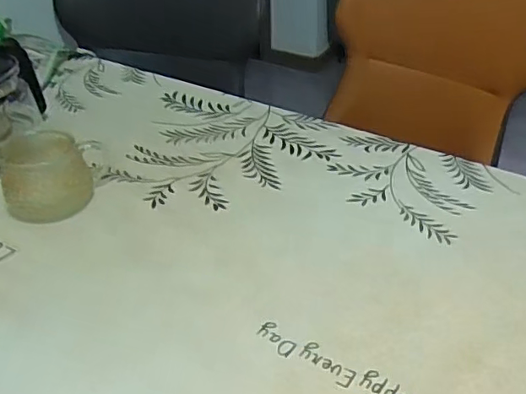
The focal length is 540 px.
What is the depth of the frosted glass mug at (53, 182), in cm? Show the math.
Opposite edges: (0, 176), (93, 176)
Actual span ≈ 11.1 cm
Span in pixels = 93 - 0 = 93 px
Distance from the camera = focal length * actual span / span in pixels = 540 * 11.1 / 93 = 64.5 cm
